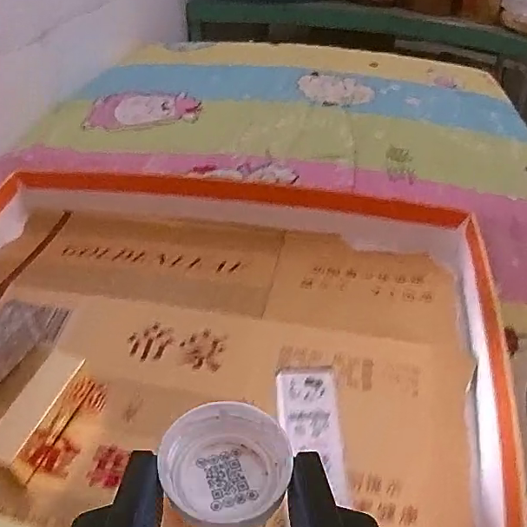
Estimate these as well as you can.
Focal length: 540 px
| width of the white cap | 3.1 centimeters |
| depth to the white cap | 12.4 centimeters |
